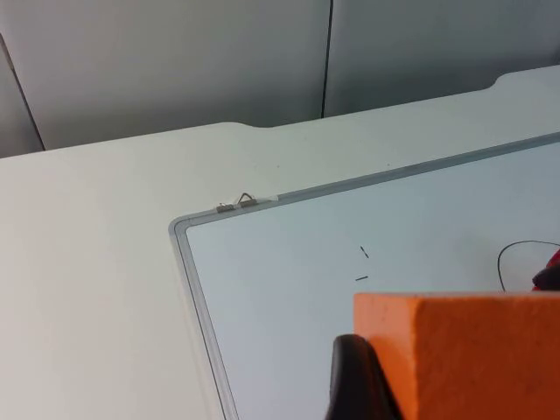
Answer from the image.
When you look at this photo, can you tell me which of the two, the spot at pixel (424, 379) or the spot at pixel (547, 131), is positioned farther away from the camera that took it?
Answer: spot at pixel (547, 131)
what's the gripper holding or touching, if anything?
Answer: can't tell, maybe the orange block
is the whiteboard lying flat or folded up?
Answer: lying flat
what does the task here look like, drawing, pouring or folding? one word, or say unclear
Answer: unclear
